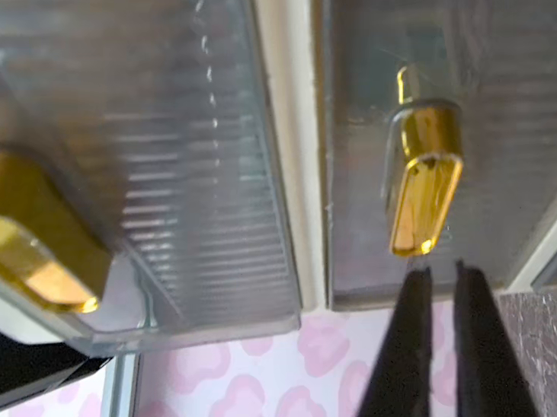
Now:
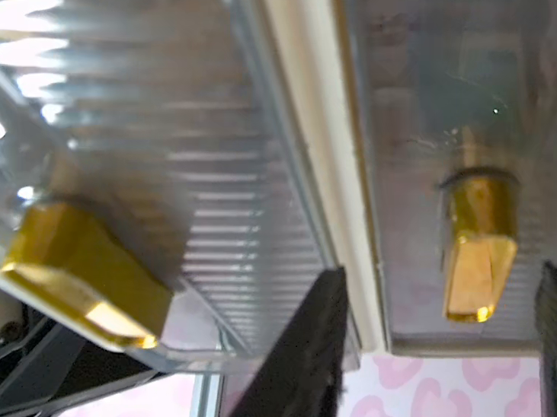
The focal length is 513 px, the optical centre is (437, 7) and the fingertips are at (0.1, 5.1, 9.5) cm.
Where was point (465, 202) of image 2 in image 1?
[415, 131]
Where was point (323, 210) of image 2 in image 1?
[278, 148]
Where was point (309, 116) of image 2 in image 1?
[274, 43]
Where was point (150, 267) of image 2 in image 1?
[91, 225]
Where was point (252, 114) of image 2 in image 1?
[218, 41]
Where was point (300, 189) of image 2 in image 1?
[258, 125]
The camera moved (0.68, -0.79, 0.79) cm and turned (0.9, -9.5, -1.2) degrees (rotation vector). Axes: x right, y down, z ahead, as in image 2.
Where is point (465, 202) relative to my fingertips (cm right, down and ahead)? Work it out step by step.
Match in image 1: (415, 131)
Lens distortion: small
Corrected for the turn = (415, 131) rotated by (-0.9, 9.5, 1.2) degrees = (498, 141)
Disparity in y = 141 - 202 = -61 px
Pixels from centre = 141 - 7 = 134 px
Depth = (focal length · move down - pixels from centre · move ahead) / disparity = (513 · (-0.79) - 134 · 0.79) / (-61) = (-405.27 - 105.86) / (-61) = -511.13 / (-61) = 8.4 cm
Right of the camera ≈ 0.5 cm
Down from the camera ≈ 3.0 cm
From the fingertips = (right, down, depth) - fingertips = (0.5, 3.0, 8.4) - (0.1, 5.1, 9.5) = (0.4, -2.1, -1.1) cm
Between the fingers? no
